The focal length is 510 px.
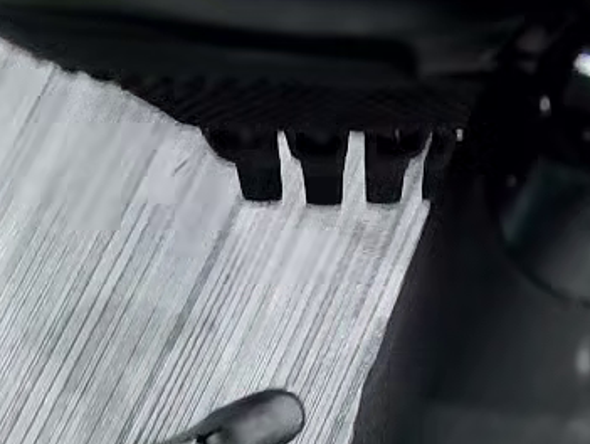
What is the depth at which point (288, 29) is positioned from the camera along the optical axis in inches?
2.10

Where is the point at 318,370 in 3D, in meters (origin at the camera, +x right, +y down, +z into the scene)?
(0.027, 0.173, 0.581)

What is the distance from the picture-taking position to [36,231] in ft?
1.990

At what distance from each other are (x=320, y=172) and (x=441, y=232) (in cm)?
9.6

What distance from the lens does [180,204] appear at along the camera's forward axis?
0.613 metres

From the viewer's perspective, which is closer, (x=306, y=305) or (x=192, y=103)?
(x=192, y=103)

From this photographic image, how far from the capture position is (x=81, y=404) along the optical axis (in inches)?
22.58

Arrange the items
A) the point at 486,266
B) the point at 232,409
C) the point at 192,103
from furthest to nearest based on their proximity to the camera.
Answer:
the point at 232,409 → the point at 192,103 → the point at 486,266

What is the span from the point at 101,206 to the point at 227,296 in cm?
17.2

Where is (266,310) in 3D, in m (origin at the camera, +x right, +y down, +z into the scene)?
(-0.033, 0.103, 0.592)

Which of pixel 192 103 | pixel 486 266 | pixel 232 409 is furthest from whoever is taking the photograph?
pixel 232 409

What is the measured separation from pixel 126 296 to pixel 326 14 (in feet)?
1.917

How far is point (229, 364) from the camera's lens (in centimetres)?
58.1

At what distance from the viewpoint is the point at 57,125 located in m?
0.627

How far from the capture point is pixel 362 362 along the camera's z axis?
58.3cm

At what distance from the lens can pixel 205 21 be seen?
0.054 m

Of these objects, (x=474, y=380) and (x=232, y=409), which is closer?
(x=474, y=380)

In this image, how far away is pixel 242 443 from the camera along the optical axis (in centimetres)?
54.3

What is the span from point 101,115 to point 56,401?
321 mm

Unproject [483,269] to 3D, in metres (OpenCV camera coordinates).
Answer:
(0.020, 0.005, 0.053)

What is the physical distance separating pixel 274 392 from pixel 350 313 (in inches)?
4.91

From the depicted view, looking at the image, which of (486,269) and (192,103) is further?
(192,103)
